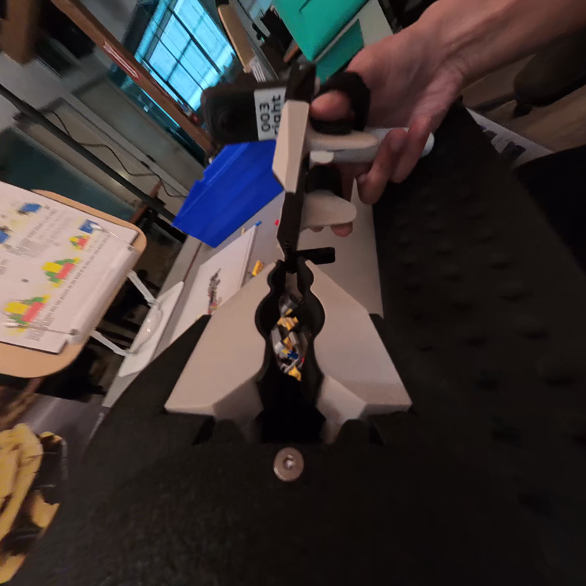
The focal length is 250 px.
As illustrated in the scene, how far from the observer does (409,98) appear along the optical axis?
20.5 centimetres

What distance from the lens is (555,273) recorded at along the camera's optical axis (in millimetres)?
122

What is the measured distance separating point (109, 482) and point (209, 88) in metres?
0.267

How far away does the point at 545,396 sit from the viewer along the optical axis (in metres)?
0.103

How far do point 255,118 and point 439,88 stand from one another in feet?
0.514

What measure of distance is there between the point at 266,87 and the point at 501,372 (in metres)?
0.268

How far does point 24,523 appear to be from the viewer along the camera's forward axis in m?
0.293

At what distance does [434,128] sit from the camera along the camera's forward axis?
0.219m

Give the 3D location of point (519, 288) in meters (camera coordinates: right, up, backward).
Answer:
(0.118, 0.002, -0.128)

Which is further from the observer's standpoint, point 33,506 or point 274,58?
point 274,58

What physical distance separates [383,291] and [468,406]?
0.295 feet

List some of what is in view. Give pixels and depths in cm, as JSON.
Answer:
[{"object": "blue bin", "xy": [234, 190], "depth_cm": 47.2}, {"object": "picture board", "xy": [48, 274], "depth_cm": 44.2}, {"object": "black dimpled strip", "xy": [475, 317], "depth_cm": 13.4}]

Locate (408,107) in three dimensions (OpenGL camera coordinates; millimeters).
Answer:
(98, 158, -209)

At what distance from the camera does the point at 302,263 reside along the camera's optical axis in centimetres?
12.9

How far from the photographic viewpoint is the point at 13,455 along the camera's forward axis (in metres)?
0.313

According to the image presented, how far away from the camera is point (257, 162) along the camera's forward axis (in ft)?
1.422

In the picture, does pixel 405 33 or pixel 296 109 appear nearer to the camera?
pixel 296 109

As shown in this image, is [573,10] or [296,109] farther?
[573,10]
